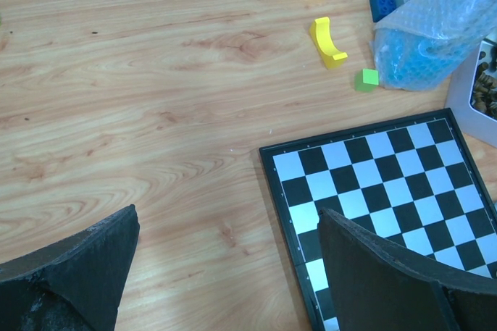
- what's the side-to-side gap from the fingers to the yellow toy block located at (335, 57)
A: 16 centimeters right
B: 16 centimeters left
- A
- sideways move needed to align with the board located at (388, 172)?
A: 22 centimeters right
B: 22 centimeters left
- A
- How far forward of the tool tip is the yellow toy block located at (335, 57), along the tool axis?
A: 19 centimeters
B: 36 centimeters
- B
- What is the distance between the camera and the board located at (388, 172)?
A: 44 centimeters
B: 10 centimeters
C: 20 centimeters
- A
